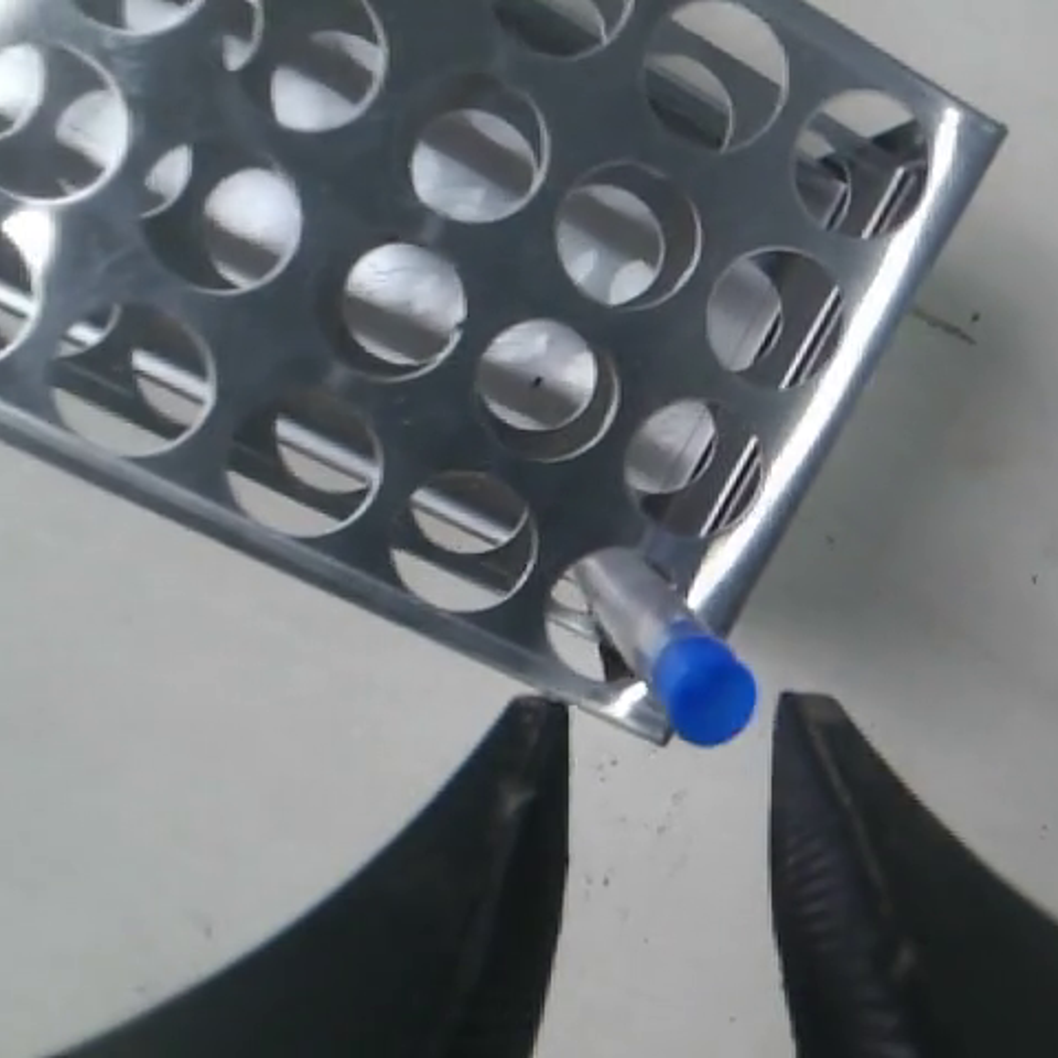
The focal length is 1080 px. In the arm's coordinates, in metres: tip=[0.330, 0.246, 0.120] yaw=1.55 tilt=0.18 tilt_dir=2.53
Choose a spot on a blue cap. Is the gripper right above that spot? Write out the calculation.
Blue cap: at (706, 688)
Where the gripper would land: (660, 711)
Error right in the image ≈ 0.005 m
Error up in the image ≈ 0.003 m
Image right, in the arm's axes = (cos(yaw), sin(yaw)) = (cos(1.55), sin(1.55)) = (0.021, 1.000)
Image up, in the arm's axes = (-sin(yaw), cos(yaw)) = (-1.000, 0.021)
Move = error right * image right + error up * image up = 0.005 * (0.021, 1.000) + 0.003 * (-1.000, 0.021) = (-0.003, 0.005) m
New position = tip + move = (0.330, 0.246) + (-0.003, 0.005) = (0.327, 0.251) m
Distance to move = sqrt((-0.003)^2 + 0.005^2) = 0.006 m
Lined up (within 0.02 m)? 0.006 < 0.02, so yes
